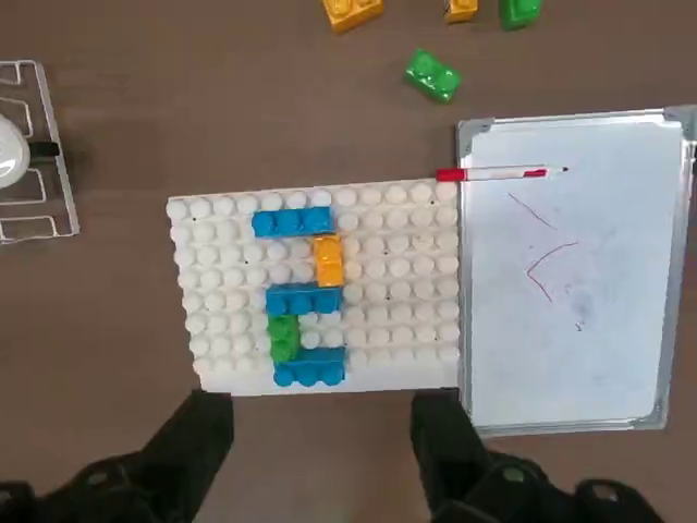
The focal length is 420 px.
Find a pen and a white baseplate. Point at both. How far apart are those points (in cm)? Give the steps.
Pen: at (500, 173), depth ~ 52.8 cm
White baseplate: at (403, 274), depth ~ 55.0 cm
Offset across the image ~ 17.4 cm
Depth offset = 55.0 - 52.8 = 2.2 cm
Straight-line distance = sqrt(offset across the image**2 + depth offset**2) = sqrt(17.4**2 + 2.2**2) = 17.5 cm
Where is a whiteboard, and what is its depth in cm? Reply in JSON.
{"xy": [610, 328], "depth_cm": 57.5}
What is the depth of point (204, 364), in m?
0.59
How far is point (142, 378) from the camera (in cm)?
64.0
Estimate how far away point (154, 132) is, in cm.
56.0
